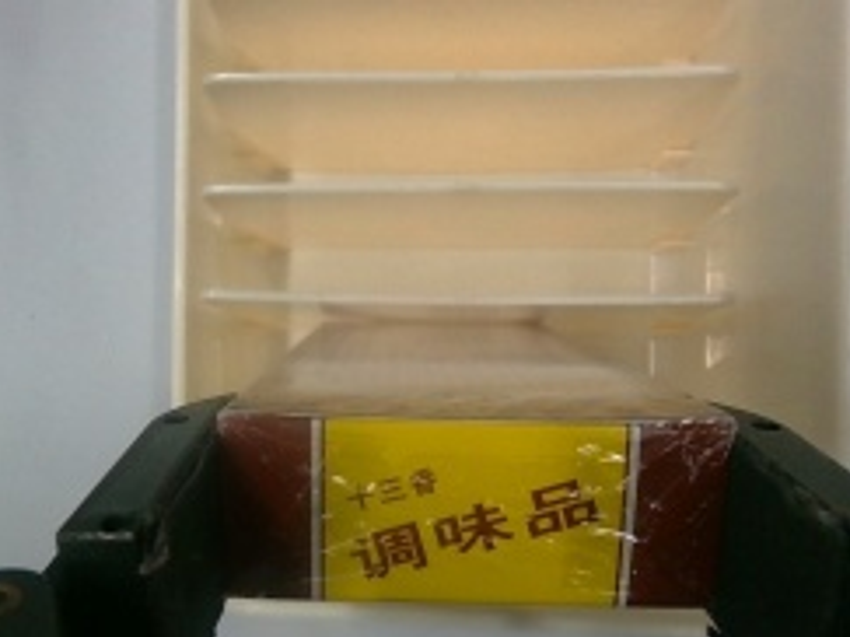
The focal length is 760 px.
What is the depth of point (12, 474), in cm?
24.9
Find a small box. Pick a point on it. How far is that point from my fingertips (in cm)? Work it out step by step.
Where the fingertips would meet: pixel (443, 463), depth ≈ 11.2 cm
Small box: pixel (463, 467), depth ≈ 8.4 cm
Forward = object depth − fingertip depth = 8.4 − 11.2 = -2.8 cm
Right of the fingertips ≈ 0.0 cm
Down from the fingertips ≈ -0.1 cm
Total distance = √(forward² + right² + down²) = √((-2.8)² + 0.0² + (-0.1)²) = 2.8 cm
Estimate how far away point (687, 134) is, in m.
0.188
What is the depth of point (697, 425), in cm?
8.4
